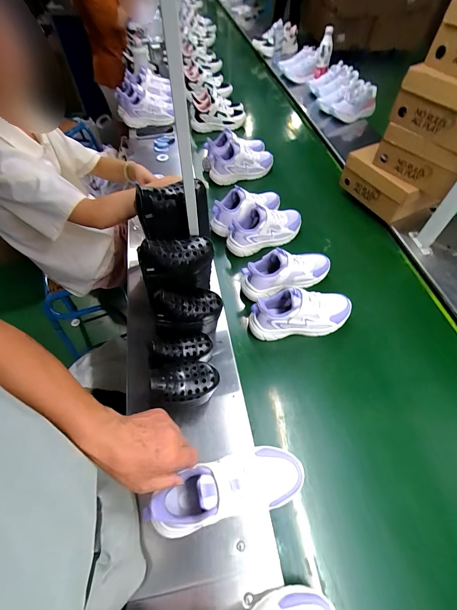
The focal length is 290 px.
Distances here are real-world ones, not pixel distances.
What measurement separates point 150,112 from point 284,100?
0.785 meters

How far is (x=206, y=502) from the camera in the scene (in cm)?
39.7

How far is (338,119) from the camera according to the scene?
1266 millimetres

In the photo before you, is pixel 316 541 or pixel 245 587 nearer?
pixel 245 587

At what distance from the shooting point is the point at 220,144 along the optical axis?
1041 millimetres

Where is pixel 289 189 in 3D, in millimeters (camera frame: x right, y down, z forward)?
(227, -427, 1063)

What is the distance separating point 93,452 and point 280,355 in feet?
1.462

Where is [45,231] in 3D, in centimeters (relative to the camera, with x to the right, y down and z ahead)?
(-47.2, -18.8, 74.2)

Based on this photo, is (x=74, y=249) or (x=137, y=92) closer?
(x=74, y=249)

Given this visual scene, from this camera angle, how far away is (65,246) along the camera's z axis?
897 mm

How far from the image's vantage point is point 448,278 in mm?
774

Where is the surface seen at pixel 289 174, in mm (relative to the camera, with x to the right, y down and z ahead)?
(230, -492, 1084)

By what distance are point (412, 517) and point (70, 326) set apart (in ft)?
5.104

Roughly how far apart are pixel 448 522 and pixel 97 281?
1103mm

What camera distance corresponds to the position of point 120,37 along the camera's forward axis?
1519 millimetres

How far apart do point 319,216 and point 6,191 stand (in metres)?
0.901

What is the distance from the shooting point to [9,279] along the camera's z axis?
1.630 meters

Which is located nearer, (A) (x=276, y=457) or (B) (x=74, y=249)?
(A) (x=276, y=457)

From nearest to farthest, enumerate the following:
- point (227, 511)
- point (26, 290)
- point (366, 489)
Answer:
point (227, 511), point (366, 489), point (26, 290)

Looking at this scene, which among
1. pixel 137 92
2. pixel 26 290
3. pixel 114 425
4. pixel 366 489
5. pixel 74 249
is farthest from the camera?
pixel 26 290

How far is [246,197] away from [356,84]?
34.08 inches

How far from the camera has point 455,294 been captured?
750mm

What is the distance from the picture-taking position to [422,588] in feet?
1.497
